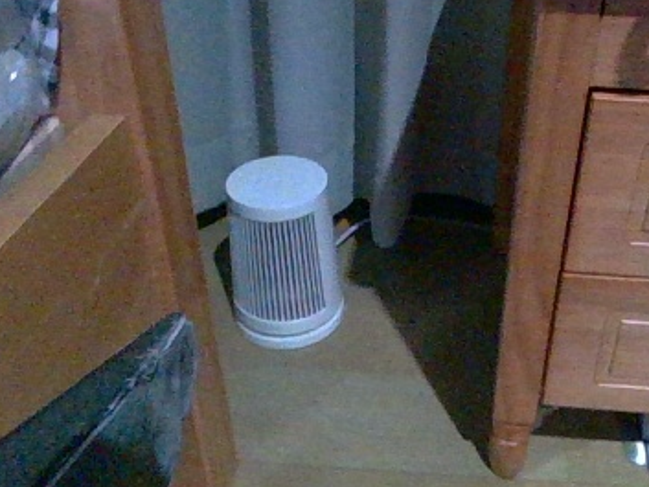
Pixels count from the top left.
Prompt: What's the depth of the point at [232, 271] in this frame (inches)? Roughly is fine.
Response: 34

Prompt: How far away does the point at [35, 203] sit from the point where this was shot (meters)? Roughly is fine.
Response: 0.36

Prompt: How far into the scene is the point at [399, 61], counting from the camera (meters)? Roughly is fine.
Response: 0.80

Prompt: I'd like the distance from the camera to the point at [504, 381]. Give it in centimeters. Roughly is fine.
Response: 60

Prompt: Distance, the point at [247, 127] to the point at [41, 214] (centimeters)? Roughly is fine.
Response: 59

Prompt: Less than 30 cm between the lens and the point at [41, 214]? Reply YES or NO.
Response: NO

